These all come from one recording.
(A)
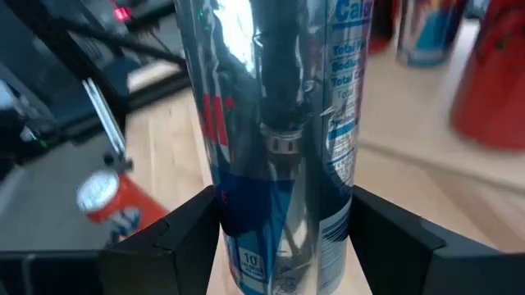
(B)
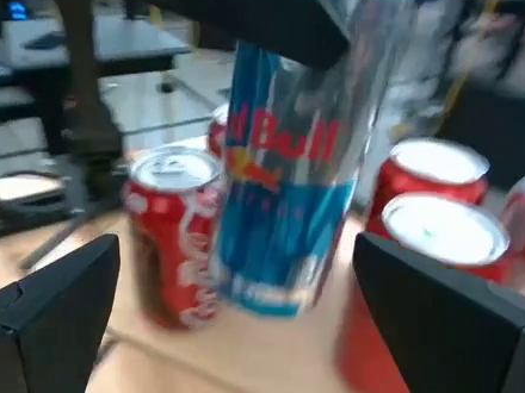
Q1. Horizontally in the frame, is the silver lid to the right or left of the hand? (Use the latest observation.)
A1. Right.

